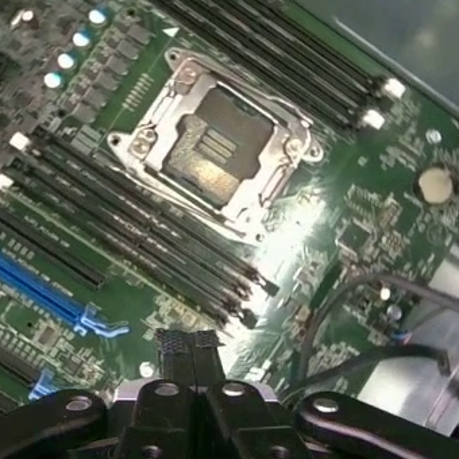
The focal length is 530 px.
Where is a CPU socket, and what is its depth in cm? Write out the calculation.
Pixel: (219, 146)
Edges: (153, 104), (282, 190)
Size in the image = √((282 - 153)² + (190 - 104)²) = 155 px
Actual size ≈ 8.5 cm
Depth = focal length × actual size / size in the image = 530 × 8.5 / 155 = 29.1 cm
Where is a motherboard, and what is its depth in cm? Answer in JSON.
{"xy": [143, 146], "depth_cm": 28.7}
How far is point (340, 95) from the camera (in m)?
0.299
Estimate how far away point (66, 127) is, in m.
0.289
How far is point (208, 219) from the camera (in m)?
0.288
